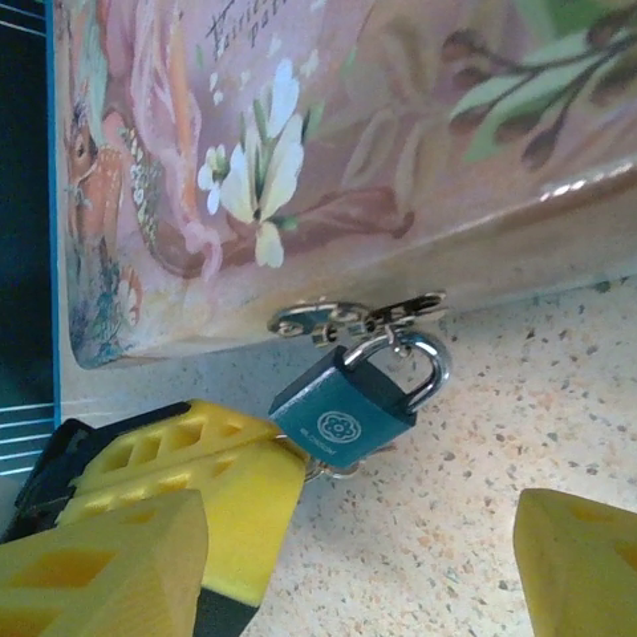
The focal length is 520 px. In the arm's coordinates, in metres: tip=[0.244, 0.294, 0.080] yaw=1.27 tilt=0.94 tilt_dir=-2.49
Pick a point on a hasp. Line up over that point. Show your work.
Hasp: pixel (351, 317)
Going straight down, the gripper lands at: (554, 454)
Offset right in the picture ≈ -0.004 m
Offset up in the picture ≈ 0.036 m
Picture right, in the arm's axes = (cos(yaw), sin(yaw)) = (cos(1.27), sin(1.27)) = (0.296, 0.955)
Picture up, in the arm's axes = (-sin(yaw), cos(yaw)) = (-0.955, 0.296)
Move = offset right × picture right + offset up × picture up = -0.004 × (0.296, 0.955) + 0.036 × (-0.955, 0.296) = (-0.036, 0.007) m
Goal = tip + move = (0.244, 0.294) + (-0.036, 0.007) = (0.208, 0.301) m
Distance to move = √((-0.036)² + 0.007²) = 0.037 m
Lined up before moving (within 0.02 m)? 0.037 ≥ 0.02, so no
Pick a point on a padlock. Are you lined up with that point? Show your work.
Padlock: pixel (340, 418)
Going straight down, the gripper lands at: (554, 454)
Offset right in the picture ≈ -0.019 m
Offset up in the picture ≈ 0.015 m
Picture right, in the arm's axes = (cos(yaw), sin(yaw)) = (cos(1.27), sin(1.27)) = (0.296, 0.955)
Picture up, in the arm's axes = (-sin(yaw), cos(yaw)) = (-0.955, 0.296)
Move = offset right × picture right + offset up × picture up = -0.019 × (0.296, 0.955) + 0.015 × (-0.955, 0.296) = (-0.020, -0.014) m
Goal = tip + move = (0.244, 0.294) + (-0.020, -0.014) = (0.224, 0.280) m
Distance to move = √((-0.020)² + (-0.014)²) = 0.024 m
Lined up (within 0.02 m)? 0.024 ≥ 0.02, so no
